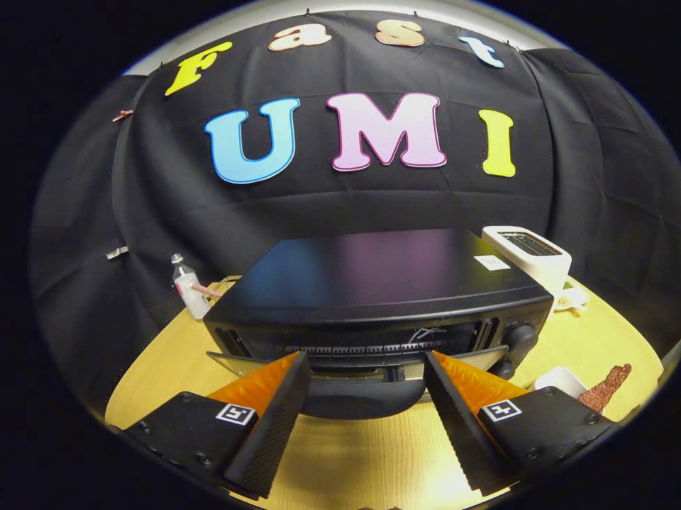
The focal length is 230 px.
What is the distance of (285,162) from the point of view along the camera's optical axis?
0.643 m

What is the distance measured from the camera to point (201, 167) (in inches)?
24.48

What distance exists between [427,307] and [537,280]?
0.281 m

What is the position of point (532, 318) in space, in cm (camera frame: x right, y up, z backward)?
(17.5, -6.6, -15.2)

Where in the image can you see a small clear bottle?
[188, 286]

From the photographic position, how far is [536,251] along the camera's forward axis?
1.024 feet

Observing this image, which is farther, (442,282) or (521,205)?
(521,205)

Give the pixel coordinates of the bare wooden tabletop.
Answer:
(363, 452)

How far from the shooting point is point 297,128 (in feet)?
1.979

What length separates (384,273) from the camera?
0.228 metres

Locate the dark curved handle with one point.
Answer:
(356, 403)

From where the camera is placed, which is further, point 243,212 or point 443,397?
point 243,212

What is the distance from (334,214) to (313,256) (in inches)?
17.09

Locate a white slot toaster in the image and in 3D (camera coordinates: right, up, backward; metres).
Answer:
(530,253), at (0.333, 0.007, -0.309)

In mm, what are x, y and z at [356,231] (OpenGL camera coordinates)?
(49, 85, -720)

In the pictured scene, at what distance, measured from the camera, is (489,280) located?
0.623ft

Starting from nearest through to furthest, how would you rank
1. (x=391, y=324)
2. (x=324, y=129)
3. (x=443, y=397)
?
(x=443, y=397) < (x=391, y=324) < (x=324, y=129)

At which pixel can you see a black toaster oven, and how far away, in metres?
[385,283], 0.209 metres

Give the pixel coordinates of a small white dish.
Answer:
[560,380]

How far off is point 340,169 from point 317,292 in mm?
560

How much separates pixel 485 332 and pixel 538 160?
94.7cm

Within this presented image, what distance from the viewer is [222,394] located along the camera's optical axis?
8.1cm

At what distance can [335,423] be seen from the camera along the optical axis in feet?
0.708
